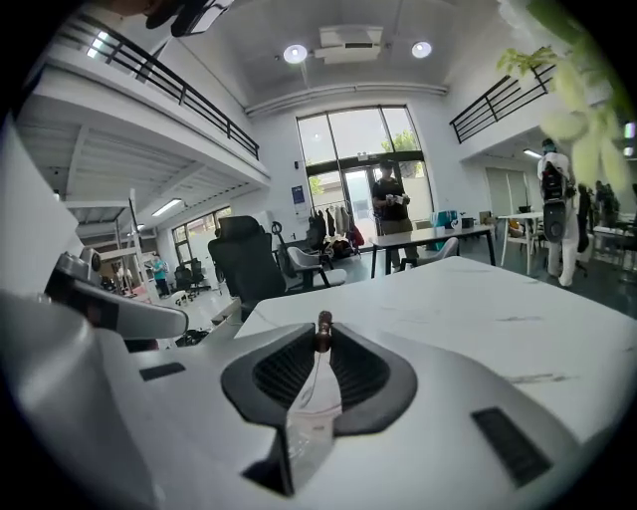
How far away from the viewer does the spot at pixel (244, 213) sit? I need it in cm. Measured from the camera, the spot at pixel (244, 213) is 396.7 centimeters away.
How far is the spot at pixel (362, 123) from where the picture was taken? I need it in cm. The spot at pixel (362, 123) sits 352.5 centimeters from the camera.
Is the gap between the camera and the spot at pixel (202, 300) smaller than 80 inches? no
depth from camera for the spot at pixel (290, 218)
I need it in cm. The estimated depth of the spot at pixel (290, 218) from the camera is 389.8 centimeters.
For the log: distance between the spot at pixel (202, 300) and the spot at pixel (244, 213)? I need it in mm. The distance of the spot at pixel (202, 300) from the spot at pixel (244, 213) is about 2643 millimeters.
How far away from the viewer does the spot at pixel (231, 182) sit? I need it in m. From the lens, the spot at pixel (231, 182) is about 3.396 meters away.
